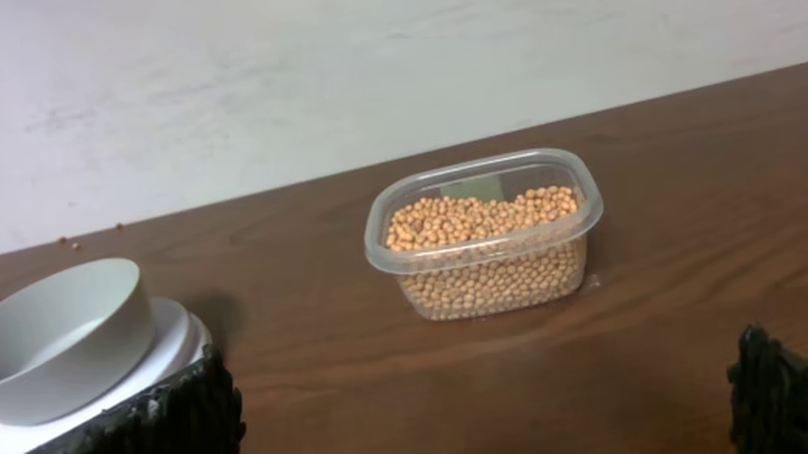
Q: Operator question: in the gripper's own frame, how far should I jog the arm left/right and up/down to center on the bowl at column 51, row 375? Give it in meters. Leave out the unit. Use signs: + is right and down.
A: (-0.235, 0.125)
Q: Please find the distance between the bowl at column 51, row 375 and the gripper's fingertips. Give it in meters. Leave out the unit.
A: 0.302
